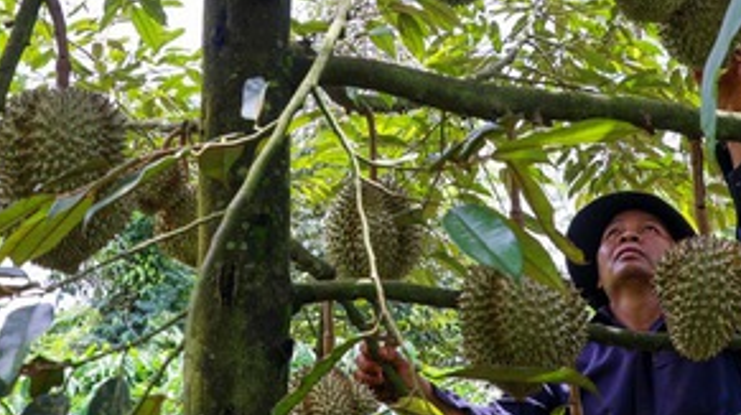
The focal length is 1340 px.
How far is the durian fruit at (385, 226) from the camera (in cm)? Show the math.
Endpoints: (367, 180), (367, 278)
Actual size ≈ 14.1 cm
Size in pixels = 278 - 180 = 98 px
Depth = focal length · actual size / size in pixels = 1340 · 14.1 / 98 = 192.8 cm
